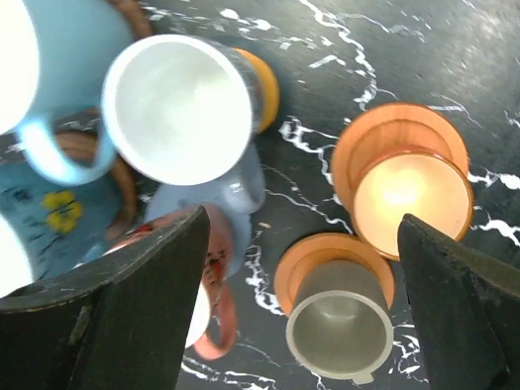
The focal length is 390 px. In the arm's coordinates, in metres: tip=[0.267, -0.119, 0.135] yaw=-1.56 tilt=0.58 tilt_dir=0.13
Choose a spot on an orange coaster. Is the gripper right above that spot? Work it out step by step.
Orange coaster: at (314, 250)
Where the gripper would land: (318, 148)
Offset right in the picture ≈ -0.002 m
Offset up in the picture ≈ -0.075 m
Picture right, in the arm's axes = (cos(yaw), sin(yaw)) = (cos(-1.56), sin(-1.56)) = (0.011, -1.000)
Picture up, in the arm's axes = (-sin(yaw), cos(yaw)) = (1.000, 0.011)
Move = offset right × picture right + offset up × picture up = -0.002 × (0.011, -1.000) + (-0.075) × (1.000, 0.011) = (-0.075, 0.001) m
Target = tip + move = (0.267, -0.119) + (-0.075, 0.001) = (0.192, -0.118) m
Distance to move = √((-0.075)² + 0.001²) = 0.075 m
Lined up (within 0.02 m)? 0.075 ≥ 0.02, so no
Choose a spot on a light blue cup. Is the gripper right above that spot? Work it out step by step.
Light blue cup: at (60, 36)
Where the gripper would land: (318, 148)
Offset right in the picture ≈ -0.110 m
Offset up in the picture ≈ 0.069 m
Picture right, in the arm's axes = (cos(yaw), sin(yaw)) = (cos(-1.56), sin(-1.56)) = (0.011, -1.000)
Picture up, in the arm's axes = (-sin(yaw), cos(yaw)) = (1.000, 0.011)
Move = offset right × picture right + offset up × picture up = -0.110 × (0.011, -1.000) + 0.069 × (1.000, 0.011) = (0.068, 0.111) m
Target = tip + move = (0.267, -0.119) + (0.068, 0.111) = (0.335, -0.008) m
Distance to move = √(0.068² + 0.111²) = 0.130 m
Lined up (within 0.02 m)? 0.130 ≥ 0.02, so no
